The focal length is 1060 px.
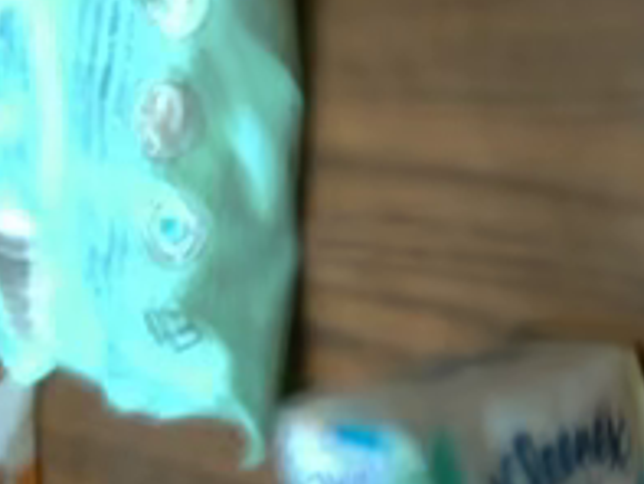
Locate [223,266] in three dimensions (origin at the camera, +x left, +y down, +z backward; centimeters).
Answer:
(1.6, 0.4, -17.7)

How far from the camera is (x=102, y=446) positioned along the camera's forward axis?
0.756 ft

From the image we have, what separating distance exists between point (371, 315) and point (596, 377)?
2.00 inches

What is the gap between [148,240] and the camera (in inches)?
7.07

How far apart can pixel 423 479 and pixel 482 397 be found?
0.015 meters

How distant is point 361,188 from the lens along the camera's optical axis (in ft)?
0.588

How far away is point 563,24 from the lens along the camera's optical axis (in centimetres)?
15.4

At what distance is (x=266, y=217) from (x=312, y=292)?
0.017 meters

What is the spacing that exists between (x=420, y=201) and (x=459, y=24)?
0.028 metres

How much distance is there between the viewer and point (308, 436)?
12.4 centimetres

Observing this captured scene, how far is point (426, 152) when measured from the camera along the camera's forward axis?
0.171 metres

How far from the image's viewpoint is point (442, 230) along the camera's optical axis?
0.557ft

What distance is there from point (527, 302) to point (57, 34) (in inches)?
3.60

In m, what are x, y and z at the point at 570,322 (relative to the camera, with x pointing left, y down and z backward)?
(-0.038, 0.012, -0.157)

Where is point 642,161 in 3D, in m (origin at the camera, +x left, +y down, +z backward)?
(-0.045, -0.011, -0.148)

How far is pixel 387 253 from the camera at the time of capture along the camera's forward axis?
6.98 inches

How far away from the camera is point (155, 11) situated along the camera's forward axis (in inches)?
6.72
